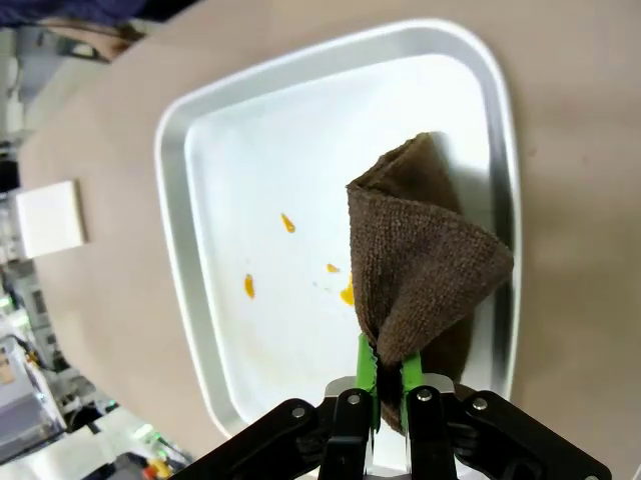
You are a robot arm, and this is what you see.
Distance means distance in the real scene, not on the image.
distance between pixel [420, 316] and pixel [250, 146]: 214 millimeters
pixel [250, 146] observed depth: 282 millimeters
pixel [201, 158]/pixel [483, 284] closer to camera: pixel [483, 284]
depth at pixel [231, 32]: 267 millimeters
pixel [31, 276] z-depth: 1727 millimeters
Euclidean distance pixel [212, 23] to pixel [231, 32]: 30 millimeters
